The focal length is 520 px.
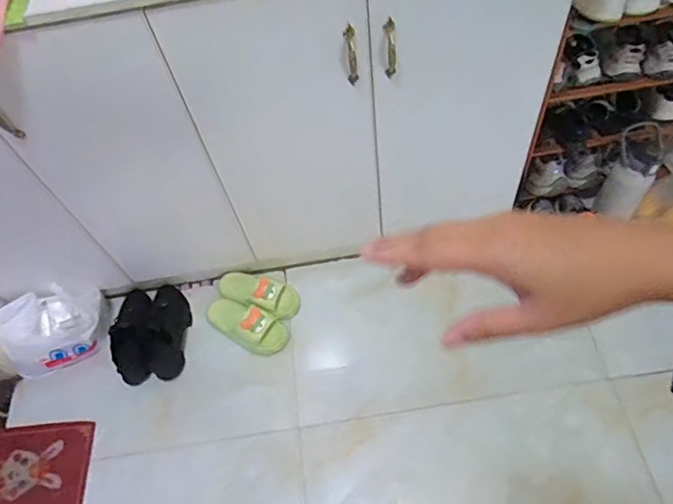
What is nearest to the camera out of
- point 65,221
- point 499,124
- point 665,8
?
point 665,8

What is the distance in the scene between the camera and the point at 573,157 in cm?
155.5

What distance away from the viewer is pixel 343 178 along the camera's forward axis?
4.003 feet

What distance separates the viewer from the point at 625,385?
141.8 cm

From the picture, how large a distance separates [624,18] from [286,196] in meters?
0.819

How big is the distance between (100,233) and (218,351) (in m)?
0.464

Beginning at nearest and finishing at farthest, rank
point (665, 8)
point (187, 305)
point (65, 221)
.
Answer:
point (665, 8)
point (65, 221)
point (187, 305)

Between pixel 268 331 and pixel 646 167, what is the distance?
1.134 m

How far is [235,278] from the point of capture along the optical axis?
155.5cm

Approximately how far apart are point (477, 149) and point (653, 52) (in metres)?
0.445

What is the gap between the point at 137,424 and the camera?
1416mm

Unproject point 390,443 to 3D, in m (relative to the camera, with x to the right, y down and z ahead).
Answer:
(0.140, 0.496, 1.349)

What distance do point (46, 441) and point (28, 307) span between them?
1.222 ft

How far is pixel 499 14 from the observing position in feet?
3.395

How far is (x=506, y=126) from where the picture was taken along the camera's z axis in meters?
1.293

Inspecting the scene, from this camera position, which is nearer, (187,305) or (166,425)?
(166,425)

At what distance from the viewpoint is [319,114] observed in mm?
1085

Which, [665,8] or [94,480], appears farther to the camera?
[94,480]

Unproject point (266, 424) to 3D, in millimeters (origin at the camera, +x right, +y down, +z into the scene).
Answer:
(-186, 462, 1395)

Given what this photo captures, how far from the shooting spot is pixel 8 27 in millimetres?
836

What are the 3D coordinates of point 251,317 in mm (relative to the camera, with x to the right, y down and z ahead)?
(-240, 185, 1468)

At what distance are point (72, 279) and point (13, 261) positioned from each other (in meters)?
0.158

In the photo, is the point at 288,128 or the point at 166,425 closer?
the point at 288,128
